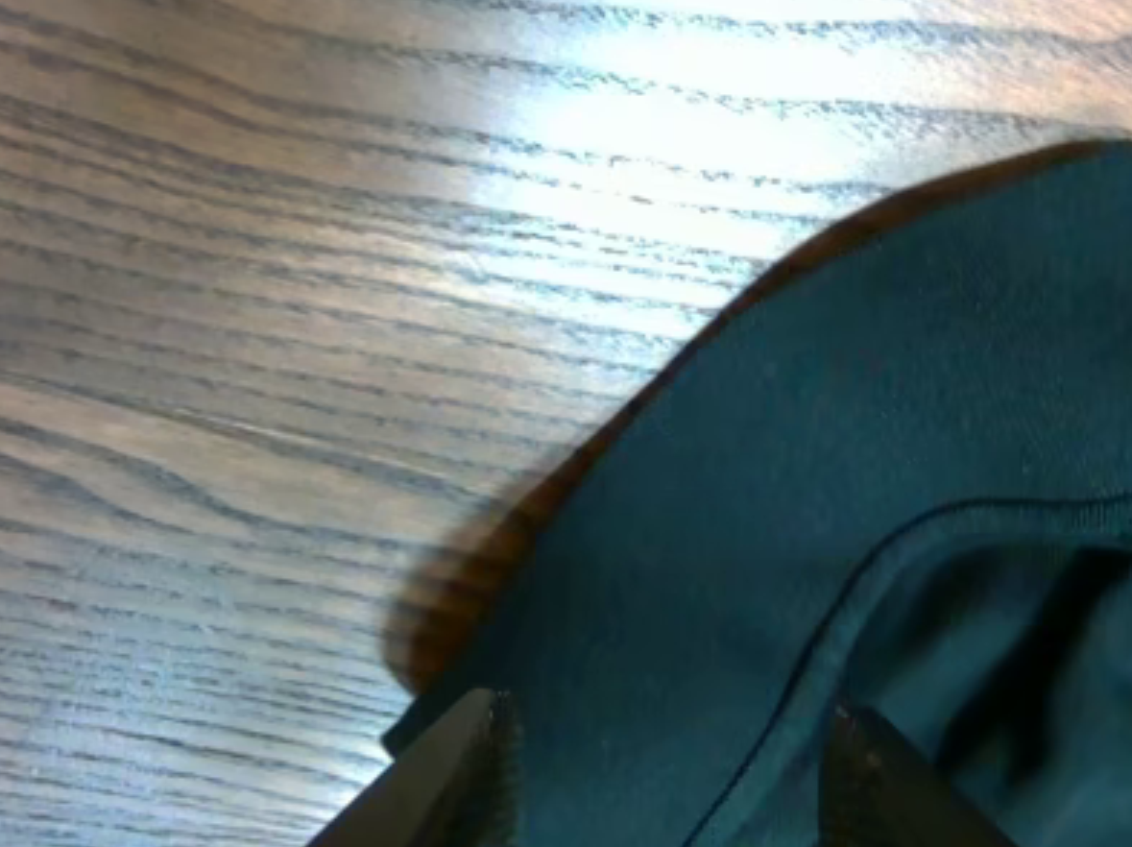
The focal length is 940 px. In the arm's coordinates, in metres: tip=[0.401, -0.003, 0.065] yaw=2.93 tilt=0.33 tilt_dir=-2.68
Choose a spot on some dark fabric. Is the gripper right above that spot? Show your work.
Dark fabric: pixel (1107, 494)
Going straight down, the gripper lands at: (567, 507)
Gap right in the image ≈ 0.100 m
Gap up in the image ≈ -0.003 m
Image right, in the arm's axes = (cos(yaw), sin(yaw)) = (cos(2.93), sin(2.93)) = (-0.978, 0.210)
Image up, in the arm's axes = (-sin(yaw), cos(yaw)) = (-0.210, -0.978)
Move = gap right * image right + gap up * image up = 0.100 * (-0.978, 0.210) + (-0.003) * (-0.210, -0.978) = (-0.097, 0.024) m
Target = tip + move = (0.401, -0.003) + (-0.097, 0.024) = (0.304, 0.021) m
Length of the move = sqrt((-0.097)^2 + 0.024^2) = 0.100 m
Lined up (within 0.02 m)? 0.100 >= 0.02, so no
